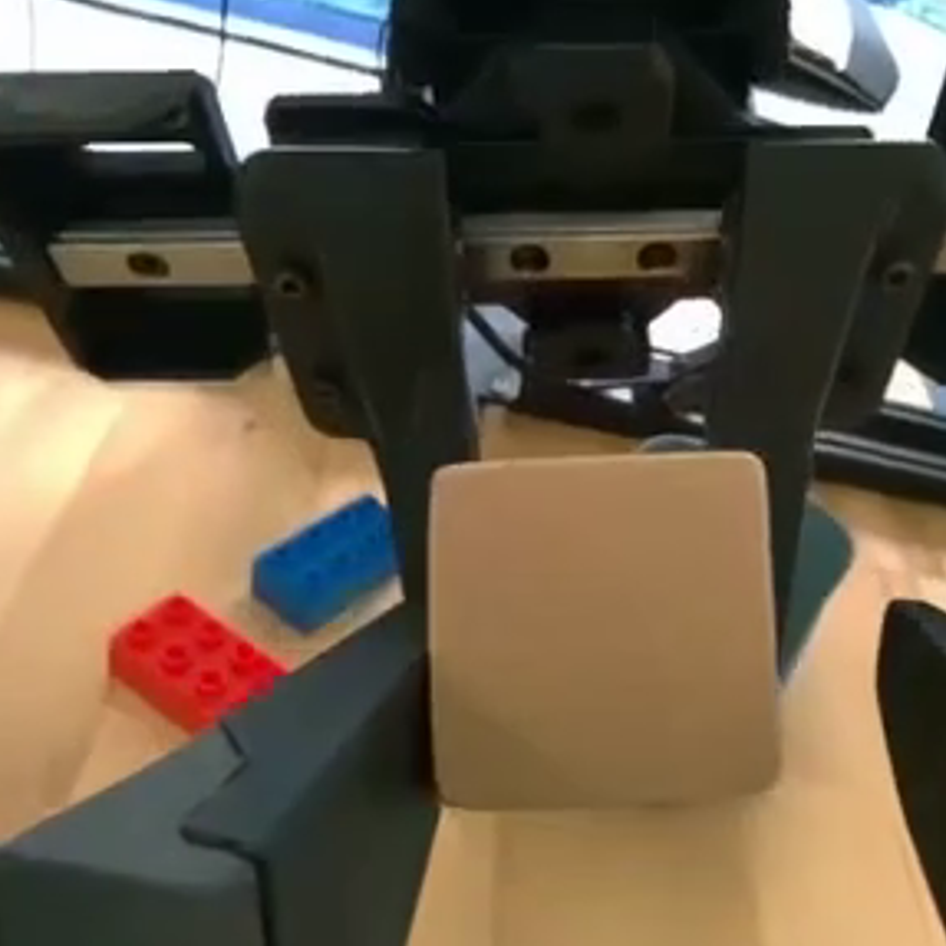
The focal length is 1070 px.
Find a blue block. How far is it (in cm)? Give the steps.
Position in the image: (318, 571)
Opposite edges: (306, 527), (350, 604)
Apparent span = sqrt((350 - 306)^2 + (604 - 527)^2) = 89 px
Physical span ≈ 3.6 cm
Distance = focal length * physical span / apparent span = 1070 * 3.6 / 89 = 43.3 cm
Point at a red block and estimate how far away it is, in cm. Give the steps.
Position in the image: (192, 667)
Opposite edges: (158, 706), (222, 623)
Apparent span = sqrt((222 - 158)^2 + (706 - 623)^2) = 105 px
Physical span ≈ 3.5 cm
Distance = focal length * physical span / apparent span = 1070 * 3.5 / 105 = 35.7 cm
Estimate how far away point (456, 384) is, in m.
0.152
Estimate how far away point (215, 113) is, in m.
0.163
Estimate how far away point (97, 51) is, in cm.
263.5
